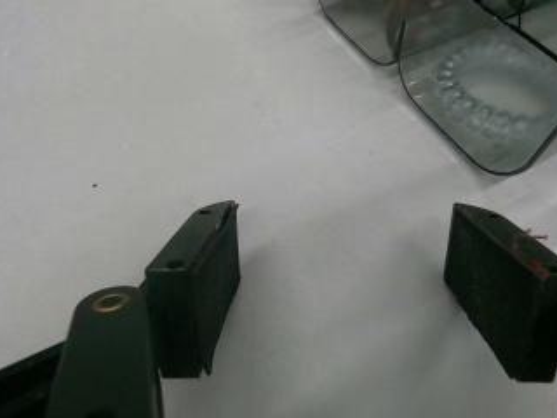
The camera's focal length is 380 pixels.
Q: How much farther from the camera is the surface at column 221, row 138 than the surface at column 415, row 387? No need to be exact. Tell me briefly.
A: 4 centimeters.
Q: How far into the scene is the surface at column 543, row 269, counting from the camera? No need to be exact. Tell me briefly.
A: Depth: 6 centimeters.
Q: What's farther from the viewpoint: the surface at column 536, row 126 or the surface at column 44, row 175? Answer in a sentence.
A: The surface at column 44, row 175 is further.
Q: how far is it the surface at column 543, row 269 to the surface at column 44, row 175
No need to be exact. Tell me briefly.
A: ~14 centimeters
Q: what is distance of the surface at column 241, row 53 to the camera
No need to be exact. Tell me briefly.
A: Roughly 16 centimeters from the viewpoint.
